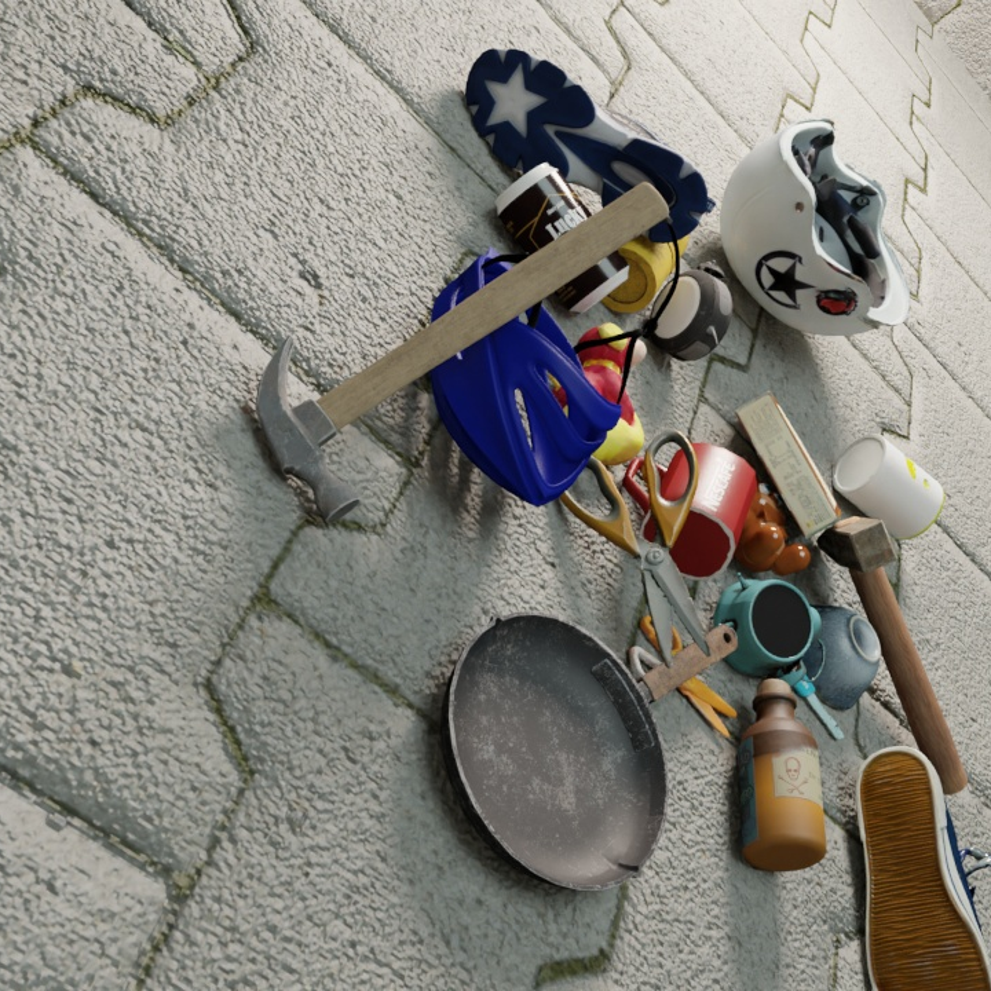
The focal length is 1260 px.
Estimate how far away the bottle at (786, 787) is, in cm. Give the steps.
Edges: (775, 678), (785, 870)
Actual size ≈ 16.2 cm
Size in pixels = √((785 - 775)² + (870 - 678)²) = 192 px
Distance from the camera = focal length · actual size / size in pixels = 1260 · 16.2 / 192 = 106.3 cm
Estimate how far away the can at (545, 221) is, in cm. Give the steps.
Edges: (515, 180), (603, 299)
Actual size ≈ 13.8 cm
Size in pixels = √((603 - 515)² + (299 - 180)²) = 148 px
Distance from the camera = focal length · actual size / size in pixels = 1260 · 13.8 / 148 = 117.5 cm
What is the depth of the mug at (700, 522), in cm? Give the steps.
Edges: (728, 449), (679, 571)
Actual size ≈ 11.7 cm
Size in pixels = √((728 - 679)² + (571 - 449)²) = 131 px
Distance from the camera = focal length · actual size / size in pixels = 1260 · 11.7 / 131 = 112.5 cm
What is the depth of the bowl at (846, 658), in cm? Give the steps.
Edges: (841, 606), (841, 710)
Actual size ≈ 10.2 cm
Size in pixels = 710 - 606 = 104 px
Distance from the camera = focal length · actual size / size in pixels = 1260 · 10.2 / 104 = 123.6 cm
